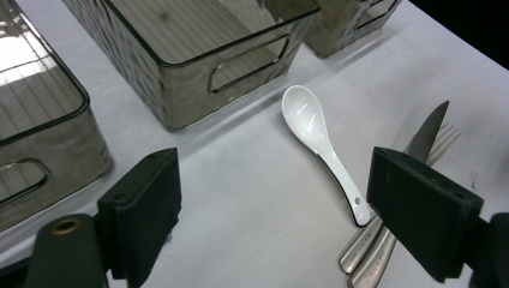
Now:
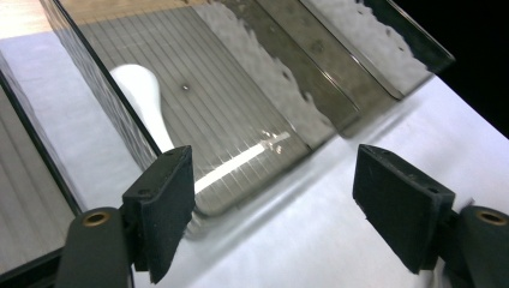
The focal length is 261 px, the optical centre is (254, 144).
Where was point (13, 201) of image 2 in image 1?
[13, 99]
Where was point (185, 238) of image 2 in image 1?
[167, 131]
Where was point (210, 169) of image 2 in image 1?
hidden
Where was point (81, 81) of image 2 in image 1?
[66, 12]
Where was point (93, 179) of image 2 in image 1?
hidden
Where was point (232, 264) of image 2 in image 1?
[211, 152]
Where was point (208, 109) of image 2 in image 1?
[186, 34]
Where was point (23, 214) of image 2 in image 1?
[22, 109]
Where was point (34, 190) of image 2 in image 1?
[30, 92]
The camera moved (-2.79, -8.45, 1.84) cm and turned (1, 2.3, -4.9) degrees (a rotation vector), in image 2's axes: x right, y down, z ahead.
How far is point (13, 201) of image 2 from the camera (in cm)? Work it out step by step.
Match in image 1: (13, 99)
Lens distortion: small
Corrected for the turn = (13, 99) rotated by (-1, -2.3, 4.9) degrees = (-1, 80)
Disparity in y = 80 - 201 = -121 px
Pixels from centre = 80 - 144 = -64 px
Depth = (focal length * move down - pixels from centre * move ahead) / disparity = (261 * (-8.45) - (-64) * 1.84) / (-121) = (-2205.45 - (-117.76)) / (-121) = -2087.69 / (-121) = 17.3 cm
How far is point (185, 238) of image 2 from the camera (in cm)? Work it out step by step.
Match in image 1: (167, 131)
Lens distortion: small
Corrected for the turn = (167, 131) rotated by (-1, -2.3, 4.9) degrees = (157, 127)
Disparity in y = 127 - 238 = -111 px
Pixels from centre = 127 - 144 = -17 px
Depth = (focal length * move down - pixels from centre * move ahead) / disparity = (261 * (-8.45) - (-17) * 1.84) / (-111) = (-2205.45 - (-31.28)) / (-111) = -2174.17 / (-111) = 19.6 cm
